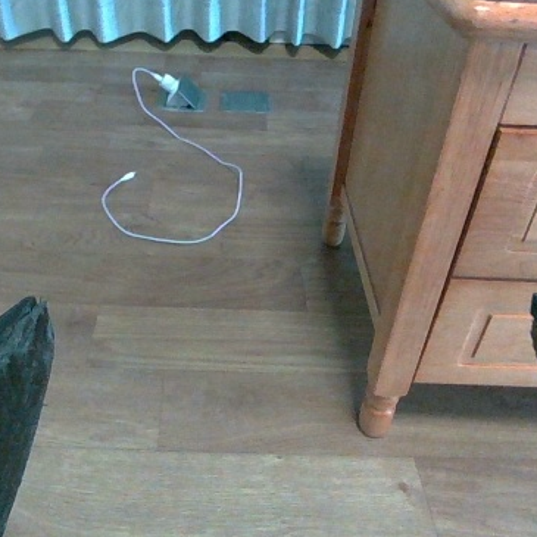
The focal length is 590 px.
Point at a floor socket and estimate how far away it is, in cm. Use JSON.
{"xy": [244, 102], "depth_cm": 148.0}
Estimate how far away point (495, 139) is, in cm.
44.9
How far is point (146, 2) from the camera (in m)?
1.733
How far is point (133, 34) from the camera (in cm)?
180.3
